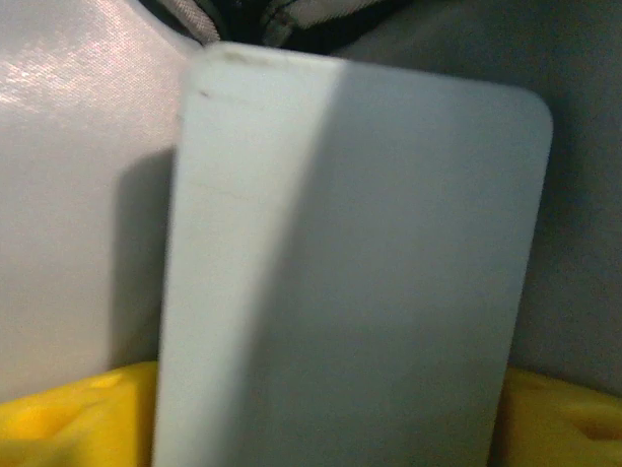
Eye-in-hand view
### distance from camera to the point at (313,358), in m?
Close to 0.07 m.

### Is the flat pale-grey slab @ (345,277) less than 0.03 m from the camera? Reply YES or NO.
NO

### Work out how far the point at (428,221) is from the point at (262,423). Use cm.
Straight line: 5 cm.

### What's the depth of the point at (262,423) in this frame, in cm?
I'd estimate 7 cm.

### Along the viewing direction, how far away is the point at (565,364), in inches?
Looks like 3 in.

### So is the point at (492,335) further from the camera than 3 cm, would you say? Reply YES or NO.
YES

